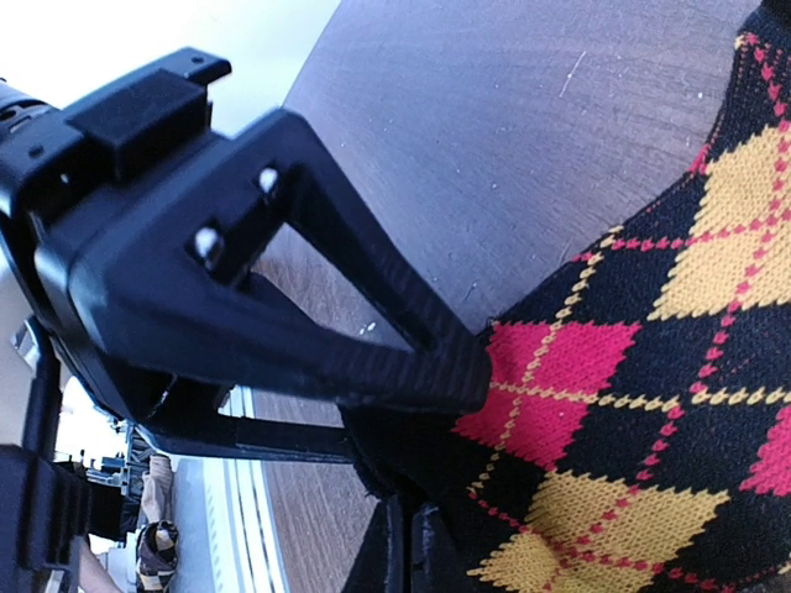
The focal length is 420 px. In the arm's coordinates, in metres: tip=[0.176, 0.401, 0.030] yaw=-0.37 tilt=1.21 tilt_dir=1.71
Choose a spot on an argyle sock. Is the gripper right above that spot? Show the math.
Argyle sock: at (622, 463)
Going straight down, the gripper lands at: (445, 517)
Gap right in the image ≈ 0.050 m
Gap up in the image ≈ 0.006 m
Image right, in the arm's axes = (cos(yaw), sin(yaw)) = (cos(-0.37), sin(-0.37)) = (0.932, -0.362)
Image up, in the arm's axes = (-sin(yaw), cos(yaw)) = (0.362, 0.932)
Move = gap right · image right + gap up · image up = 0.050 · (0.932, -0.362) + 0.006 · (0.362, 0.932) = (0.049, -0.013) m
New position = tip + move = (0.176, 0.401) + (0.049, -0.013) = (0.225, 0.388) m
Distance to move = √(0.049² + (-0.013)²) = 0.051 m
Lined up (within 0.02 m)? 0.051 ≥ 0.02, so no
